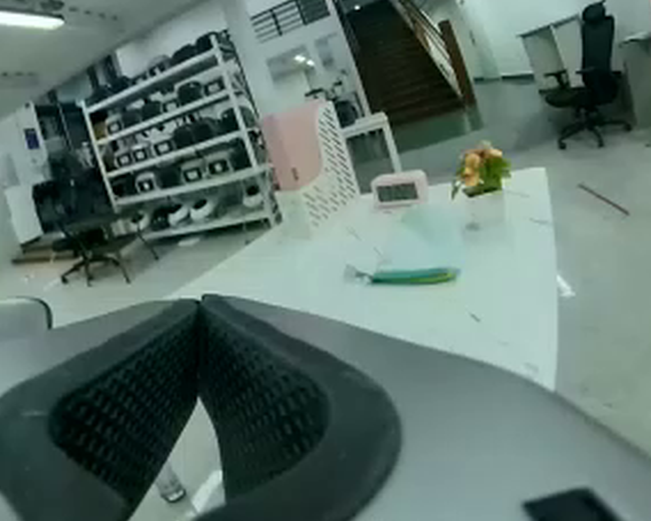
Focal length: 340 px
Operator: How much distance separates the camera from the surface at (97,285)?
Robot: approx. 282.3 cm
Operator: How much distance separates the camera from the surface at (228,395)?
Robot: approx. 10.6 cm
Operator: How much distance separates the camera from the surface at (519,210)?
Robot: approx. 69.2 cm
